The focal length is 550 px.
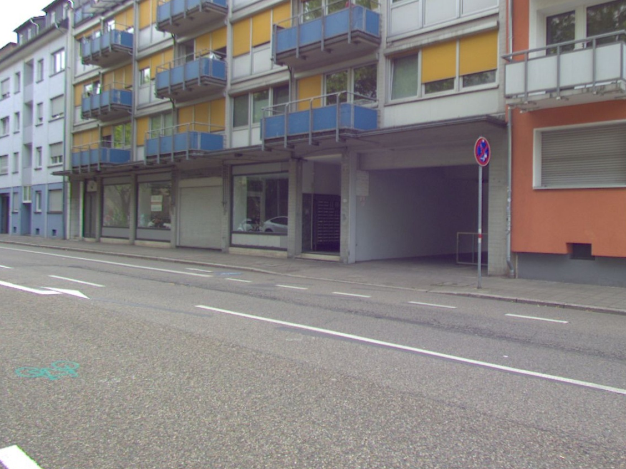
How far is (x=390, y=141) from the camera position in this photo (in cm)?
1539

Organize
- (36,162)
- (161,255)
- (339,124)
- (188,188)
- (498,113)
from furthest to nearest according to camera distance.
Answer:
(36,162), (188,188), (161,255), (339,124), (498,113)

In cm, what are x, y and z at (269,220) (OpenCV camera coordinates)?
(-208, -70, 2821)

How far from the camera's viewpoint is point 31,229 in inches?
1533

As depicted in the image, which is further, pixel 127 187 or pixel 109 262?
pixel 127 187

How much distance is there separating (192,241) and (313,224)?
681 centimetres

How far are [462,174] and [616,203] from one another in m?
9.13

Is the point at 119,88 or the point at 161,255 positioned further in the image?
the point at 119,88

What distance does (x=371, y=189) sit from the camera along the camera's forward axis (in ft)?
58.0

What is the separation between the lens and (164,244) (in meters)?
25.7

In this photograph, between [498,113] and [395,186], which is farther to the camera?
[395,186]

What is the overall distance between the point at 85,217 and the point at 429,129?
24.4 metres

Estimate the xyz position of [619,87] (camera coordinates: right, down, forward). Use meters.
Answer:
(5.81, -2.70, 9.78)

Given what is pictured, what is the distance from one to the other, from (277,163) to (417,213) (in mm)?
5263

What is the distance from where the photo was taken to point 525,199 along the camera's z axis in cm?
1232

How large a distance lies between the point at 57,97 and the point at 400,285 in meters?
30.1

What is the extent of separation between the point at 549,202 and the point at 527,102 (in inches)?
89.9

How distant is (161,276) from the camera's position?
15288 millimetres

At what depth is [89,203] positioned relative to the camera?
31921 mm

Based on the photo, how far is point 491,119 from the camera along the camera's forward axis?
12297 millimetres

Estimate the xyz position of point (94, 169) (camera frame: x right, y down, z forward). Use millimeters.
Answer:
(-10294, -3048, 27696)

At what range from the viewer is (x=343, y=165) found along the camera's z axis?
1700 centimetres

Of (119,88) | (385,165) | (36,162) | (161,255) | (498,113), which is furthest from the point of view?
(36,162)
